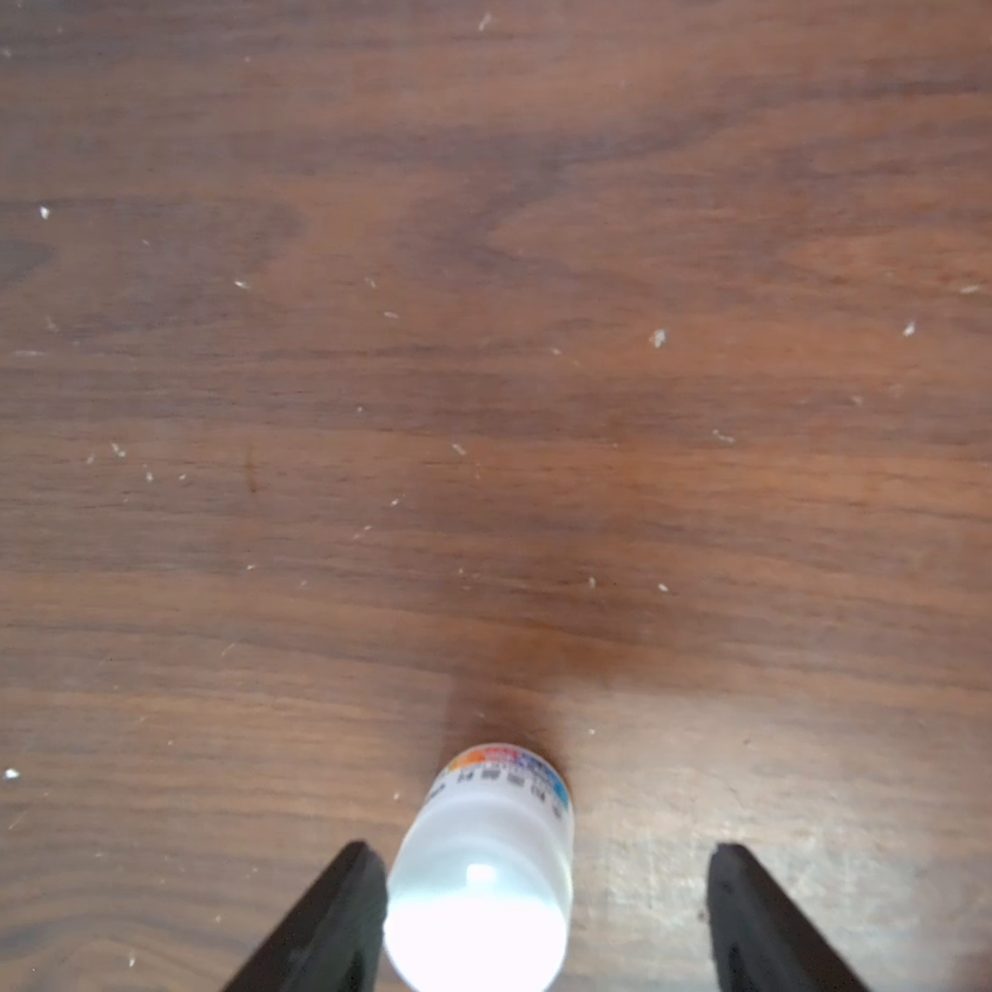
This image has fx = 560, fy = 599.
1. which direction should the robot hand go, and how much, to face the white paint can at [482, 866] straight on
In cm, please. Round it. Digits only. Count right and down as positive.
-1, 1
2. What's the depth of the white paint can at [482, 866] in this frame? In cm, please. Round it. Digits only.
10
